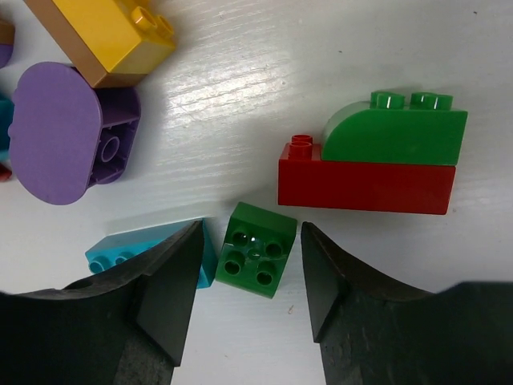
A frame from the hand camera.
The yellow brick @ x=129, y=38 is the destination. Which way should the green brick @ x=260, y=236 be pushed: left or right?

Left

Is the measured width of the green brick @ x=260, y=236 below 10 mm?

No

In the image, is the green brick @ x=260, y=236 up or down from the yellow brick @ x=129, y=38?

Down

